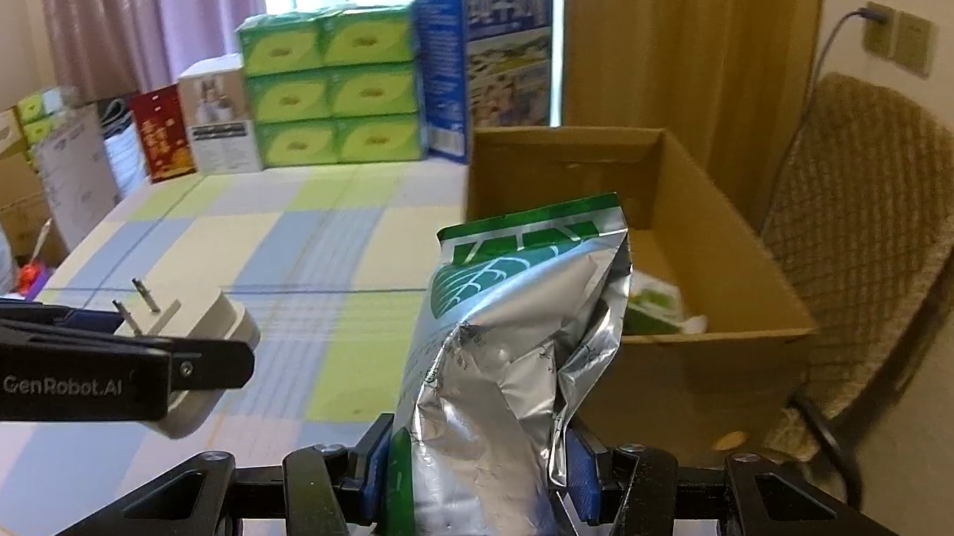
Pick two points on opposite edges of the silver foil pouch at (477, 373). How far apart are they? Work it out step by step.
Physical span ~ 4.5 cm
Opposite edges: (408, 356), (582, 399)
Apparent span = sqrt((582 - 408)**2 + (399 - 356)**2) = 179 px
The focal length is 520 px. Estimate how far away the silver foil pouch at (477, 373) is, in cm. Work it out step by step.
Depth = focal length * physical span / apparent span = 520 * 4.5 / 179 = 13.1 cm
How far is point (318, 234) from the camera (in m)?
0.621
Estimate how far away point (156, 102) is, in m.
0.695
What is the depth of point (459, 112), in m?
0.710
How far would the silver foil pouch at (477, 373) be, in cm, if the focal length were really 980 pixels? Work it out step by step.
Depth = focal length * physical span / apparent span = 980 * 4.5 / 179 = 24.6 cm
